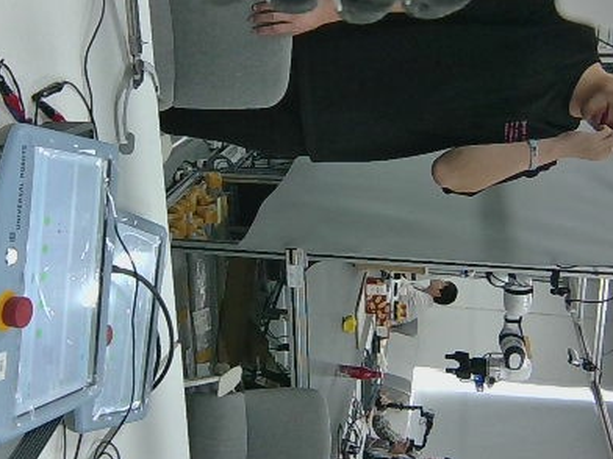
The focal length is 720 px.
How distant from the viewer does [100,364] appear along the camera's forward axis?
2.878ft

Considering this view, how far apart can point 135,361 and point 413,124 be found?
0.752 meters

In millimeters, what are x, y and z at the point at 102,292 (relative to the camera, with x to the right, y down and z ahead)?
(-240, 74, 856)

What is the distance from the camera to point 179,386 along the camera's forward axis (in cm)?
136.8

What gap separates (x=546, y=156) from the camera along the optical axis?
4.914ft

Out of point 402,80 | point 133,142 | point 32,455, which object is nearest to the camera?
point 32,455

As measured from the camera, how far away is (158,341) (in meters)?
1.162

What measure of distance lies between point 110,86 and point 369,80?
59.2 cm

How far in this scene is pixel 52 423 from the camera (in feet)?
2.808

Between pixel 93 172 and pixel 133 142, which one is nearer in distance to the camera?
pixel 93 172

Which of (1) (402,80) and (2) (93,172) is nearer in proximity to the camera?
(2) (93,172)

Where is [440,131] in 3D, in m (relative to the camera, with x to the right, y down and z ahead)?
(0.275, -0.202, 1.482)

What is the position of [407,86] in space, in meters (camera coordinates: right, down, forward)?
(0.203, -0.289, 1.442)

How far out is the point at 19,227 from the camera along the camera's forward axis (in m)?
0.686

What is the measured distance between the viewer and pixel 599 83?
1.427m

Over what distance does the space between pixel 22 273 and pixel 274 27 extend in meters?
0.695

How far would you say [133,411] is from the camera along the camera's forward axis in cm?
104.2

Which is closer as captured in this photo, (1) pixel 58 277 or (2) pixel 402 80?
(1) pixel 58 277

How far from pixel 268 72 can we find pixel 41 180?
0.661 metres

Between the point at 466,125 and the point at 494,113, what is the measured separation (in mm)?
60

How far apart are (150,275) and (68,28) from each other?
1.249ft

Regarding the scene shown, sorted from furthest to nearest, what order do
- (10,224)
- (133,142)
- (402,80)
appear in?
1. (402,80)
2. (133,142)
3. (10,224)

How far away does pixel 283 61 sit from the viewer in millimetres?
1297
